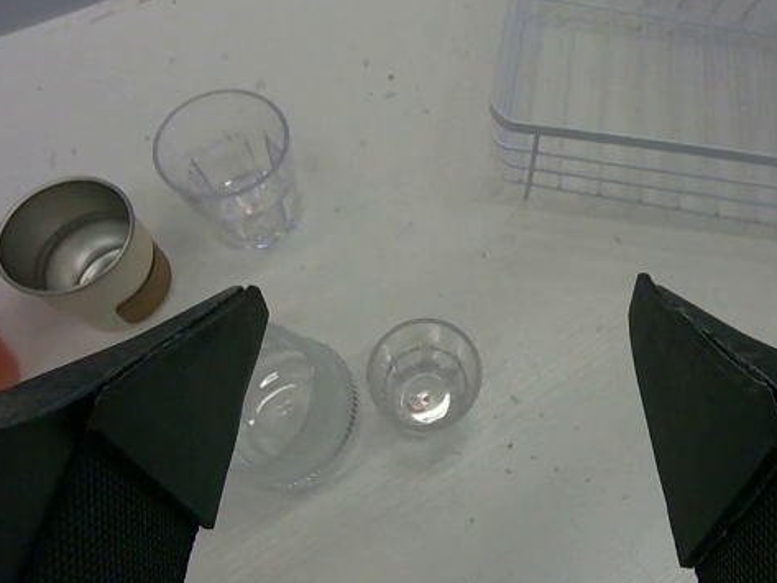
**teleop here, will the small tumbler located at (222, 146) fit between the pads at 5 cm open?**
No

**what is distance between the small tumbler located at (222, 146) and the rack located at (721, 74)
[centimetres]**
Approximately 41.8 cm

